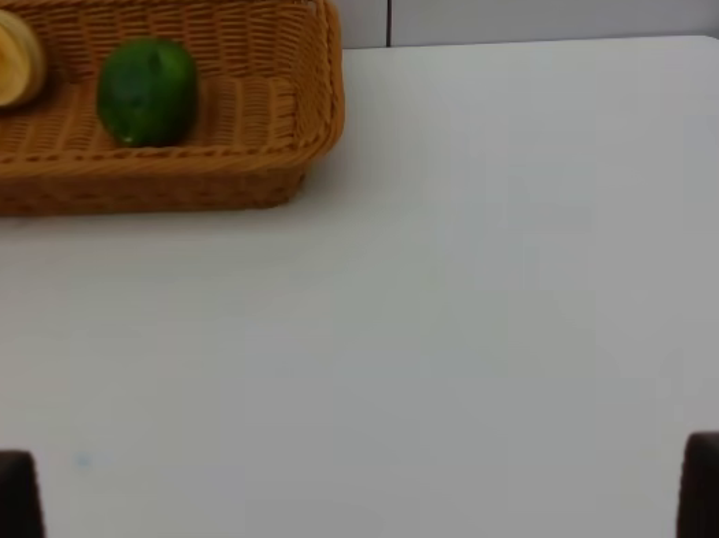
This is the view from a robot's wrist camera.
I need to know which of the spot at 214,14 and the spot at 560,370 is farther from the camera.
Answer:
the spot at 214,14
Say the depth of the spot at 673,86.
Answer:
64.3 centimetres
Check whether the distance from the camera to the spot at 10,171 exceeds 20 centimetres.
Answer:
yes
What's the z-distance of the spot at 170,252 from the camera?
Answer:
52.1 centimetres
